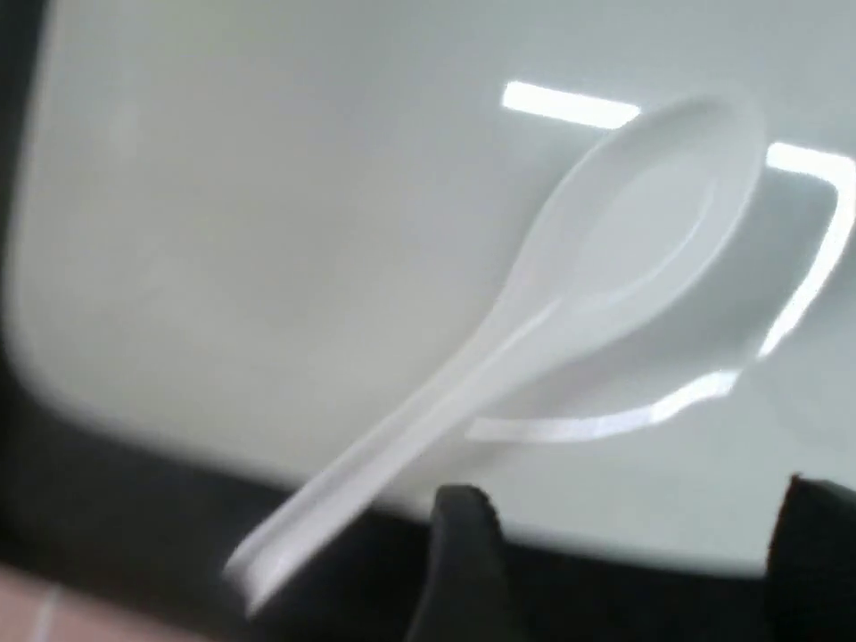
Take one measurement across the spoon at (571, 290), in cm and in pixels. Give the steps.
Real size ~ 15.7 cm
Endpoints: (347, 524), (750, 104)
Apparent size = sqrt((750 - 347)**2 + (524 - 104)**2) = 582 px
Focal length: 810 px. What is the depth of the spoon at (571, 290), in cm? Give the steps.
Distance = focal length * real size / apparent size = 810 * 15.7 / 582 = 21.9 cm
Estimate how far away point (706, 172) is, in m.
0.21
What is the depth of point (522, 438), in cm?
22.4
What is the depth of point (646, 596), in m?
0.22
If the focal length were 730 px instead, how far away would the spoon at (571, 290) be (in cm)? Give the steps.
Distance = focal length * real size / apparent size = 730 * 15.7 / 582 = 19.7 cm
